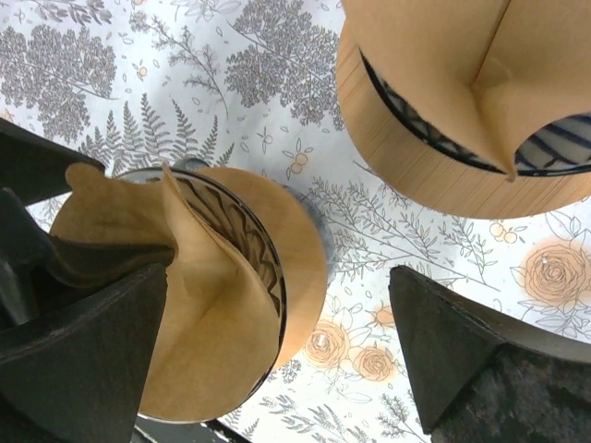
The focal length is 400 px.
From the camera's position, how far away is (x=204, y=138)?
332 mm

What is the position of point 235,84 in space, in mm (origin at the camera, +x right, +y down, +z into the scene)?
(-49, -112, 325)

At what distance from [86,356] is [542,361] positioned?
0.293 ft

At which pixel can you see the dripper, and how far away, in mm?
(304,249), 207 mm

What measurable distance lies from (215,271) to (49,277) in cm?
10.1

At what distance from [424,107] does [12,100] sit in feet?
1.394

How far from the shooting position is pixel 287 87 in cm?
31.5

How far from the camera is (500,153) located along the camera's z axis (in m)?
0.095

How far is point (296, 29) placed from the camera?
312 millimetres

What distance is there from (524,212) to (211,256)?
5.22 inches

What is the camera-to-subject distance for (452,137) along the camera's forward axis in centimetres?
9.5

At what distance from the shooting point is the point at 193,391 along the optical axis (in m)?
0.165

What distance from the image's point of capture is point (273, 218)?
0.208 m

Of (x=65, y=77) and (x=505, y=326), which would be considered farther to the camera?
(x=65, y=77)

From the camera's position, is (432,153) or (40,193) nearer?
(432,153)

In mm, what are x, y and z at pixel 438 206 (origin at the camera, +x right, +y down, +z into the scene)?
(55, -6, 158)

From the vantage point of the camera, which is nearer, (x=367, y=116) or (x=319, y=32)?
(x=367, y=116)

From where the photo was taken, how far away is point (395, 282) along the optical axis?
0.144 meters
